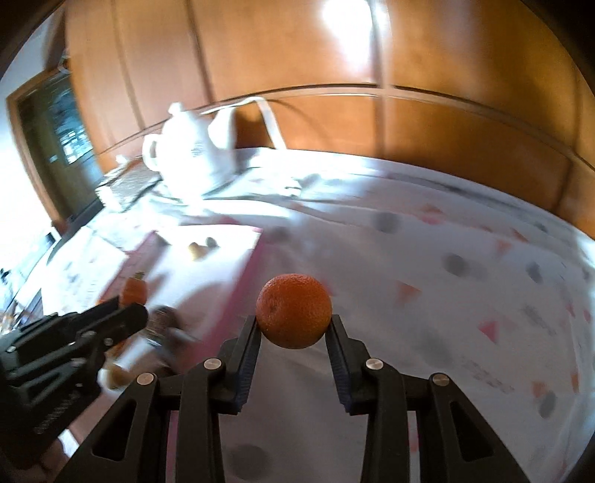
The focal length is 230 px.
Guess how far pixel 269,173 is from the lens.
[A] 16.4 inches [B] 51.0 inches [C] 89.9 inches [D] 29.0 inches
A
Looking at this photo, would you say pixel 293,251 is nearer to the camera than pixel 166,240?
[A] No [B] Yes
B
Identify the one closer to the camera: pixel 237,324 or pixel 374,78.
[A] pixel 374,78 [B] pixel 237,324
B
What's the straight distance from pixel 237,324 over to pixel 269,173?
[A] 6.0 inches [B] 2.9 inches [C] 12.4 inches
C
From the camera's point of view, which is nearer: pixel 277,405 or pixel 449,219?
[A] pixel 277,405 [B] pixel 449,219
A
